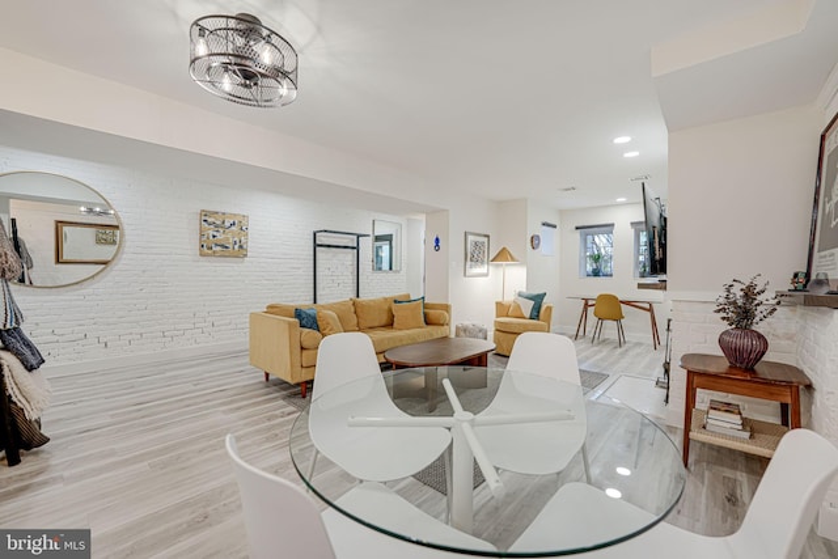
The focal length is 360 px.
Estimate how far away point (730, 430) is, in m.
2.025
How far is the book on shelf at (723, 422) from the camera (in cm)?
204.8
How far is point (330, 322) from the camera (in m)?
3.674
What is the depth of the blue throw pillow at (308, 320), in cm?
366.2
